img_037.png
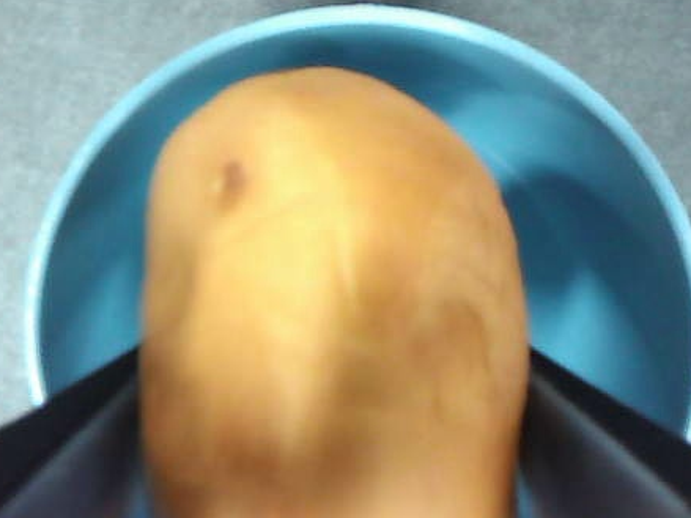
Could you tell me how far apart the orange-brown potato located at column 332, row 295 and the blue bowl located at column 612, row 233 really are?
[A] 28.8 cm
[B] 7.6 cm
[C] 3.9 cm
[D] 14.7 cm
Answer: [B]
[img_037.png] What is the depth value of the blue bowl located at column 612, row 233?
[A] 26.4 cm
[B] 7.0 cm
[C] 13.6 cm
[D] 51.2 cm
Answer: [C]
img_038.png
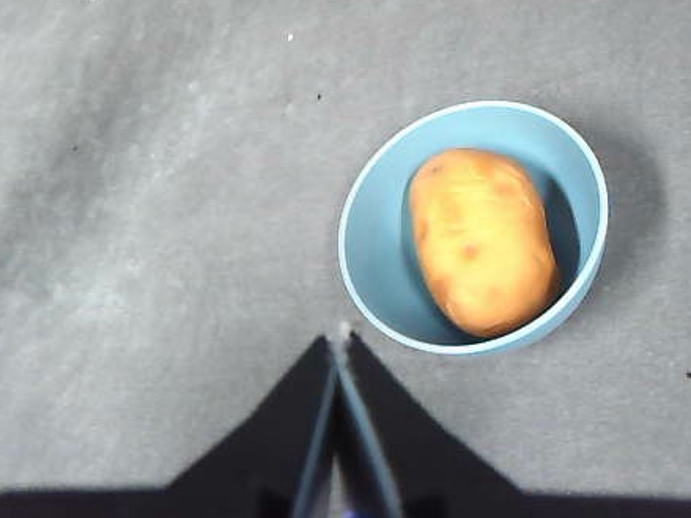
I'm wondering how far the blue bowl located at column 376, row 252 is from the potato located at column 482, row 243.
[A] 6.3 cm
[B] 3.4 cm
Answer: [A]
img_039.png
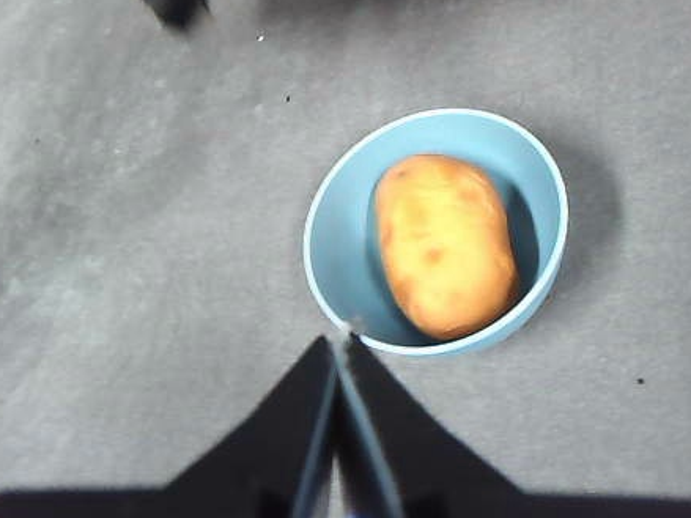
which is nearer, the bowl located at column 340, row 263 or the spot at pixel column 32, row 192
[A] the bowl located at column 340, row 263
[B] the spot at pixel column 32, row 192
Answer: [A]
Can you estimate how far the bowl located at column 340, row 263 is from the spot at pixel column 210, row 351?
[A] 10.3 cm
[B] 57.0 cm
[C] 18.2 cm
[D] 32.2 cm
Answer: [A]
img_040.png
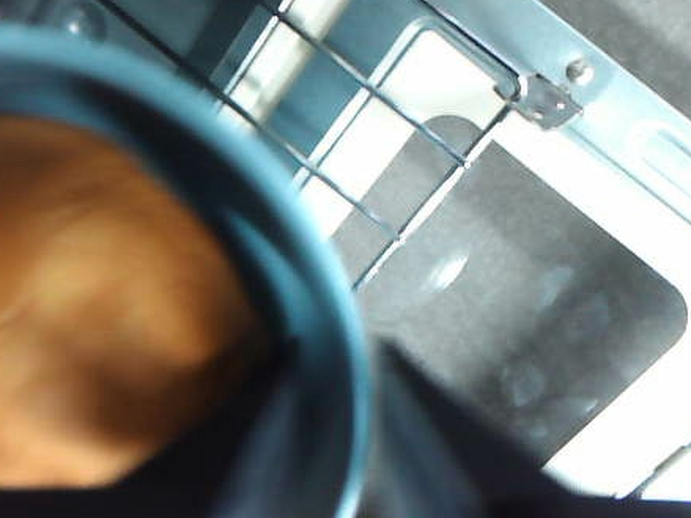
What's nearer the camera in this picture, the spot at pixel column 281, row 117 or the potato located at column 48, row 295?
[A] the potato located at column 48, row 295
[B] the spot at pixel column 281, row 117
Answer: [A]
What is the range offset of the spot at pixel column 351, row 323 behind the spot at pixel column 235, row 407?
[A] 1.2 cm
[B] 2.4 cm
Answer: [B]
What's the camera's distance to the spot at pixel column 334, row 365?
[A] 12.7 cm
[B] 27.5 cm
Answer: [A]
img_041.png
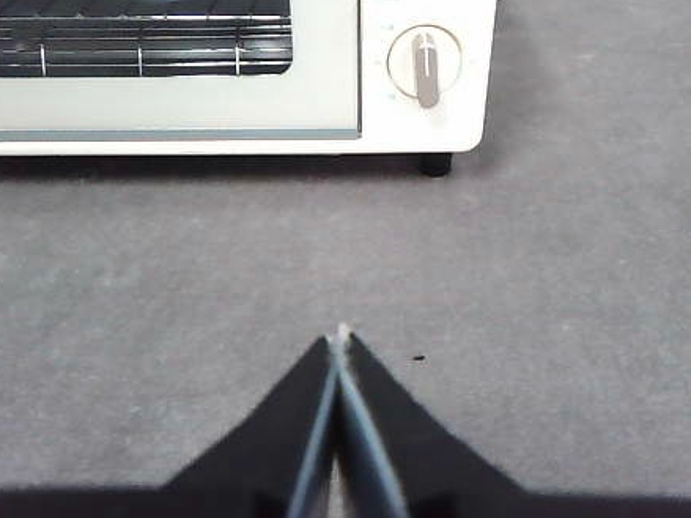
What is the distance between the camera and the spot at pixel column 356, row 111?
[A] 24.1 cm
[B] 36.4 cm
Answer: [B]
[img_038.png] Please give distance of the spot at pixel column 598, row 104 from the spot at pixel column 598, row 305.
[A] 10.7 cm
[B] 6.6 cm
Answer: [A]
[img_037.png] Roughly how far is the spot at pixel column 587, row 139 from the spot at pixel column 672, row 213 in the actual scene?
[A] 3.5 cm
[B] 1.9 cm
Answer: [B]
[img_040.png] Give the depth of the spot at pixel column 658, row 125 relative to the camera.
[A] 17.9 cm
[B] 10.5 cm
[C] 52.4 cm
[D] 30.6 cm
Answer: [A]
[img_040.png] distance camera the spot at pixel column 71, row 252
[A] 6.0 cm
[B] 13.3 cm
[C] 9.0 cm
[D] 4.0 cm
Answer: [B]
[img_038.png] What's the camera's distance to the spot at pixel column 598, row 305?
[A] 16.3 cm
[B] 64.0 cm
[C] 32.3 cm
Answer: [C]
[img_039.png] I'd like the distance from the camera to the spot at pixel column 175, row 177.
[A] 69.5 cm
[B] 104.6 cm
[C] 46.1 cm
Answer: [C]
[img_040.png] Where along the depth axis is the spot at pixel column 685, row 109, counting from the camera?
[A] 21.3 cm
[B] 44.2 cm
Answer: [A]
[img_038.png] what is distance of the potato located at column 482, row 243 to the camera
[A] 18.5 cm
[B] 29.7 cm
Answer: [B]
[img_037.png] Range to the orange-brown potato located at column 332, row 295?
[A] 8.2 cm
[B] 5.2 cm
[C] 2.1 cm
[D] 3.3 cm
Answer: [A]
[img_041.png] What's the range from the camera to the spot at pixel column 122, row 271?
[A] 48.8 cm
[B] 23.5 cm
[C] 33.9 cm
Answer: [C]
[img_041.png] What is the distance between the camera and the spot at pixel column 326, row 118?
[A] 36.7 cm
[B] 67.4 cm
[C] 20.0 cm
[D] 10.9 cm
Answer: [A]
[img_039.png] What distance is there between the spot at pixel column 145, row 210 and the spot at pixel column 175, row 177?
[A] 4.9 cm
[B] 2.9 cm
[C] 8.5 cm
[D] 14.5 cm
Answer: [B]
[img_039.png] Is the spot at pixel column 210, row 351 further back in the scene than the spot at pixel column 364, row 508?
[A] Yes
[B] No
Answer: [A]
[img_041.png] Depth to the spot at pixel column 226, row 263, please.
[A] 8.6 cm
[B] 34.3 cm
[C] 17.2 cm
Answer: [B]
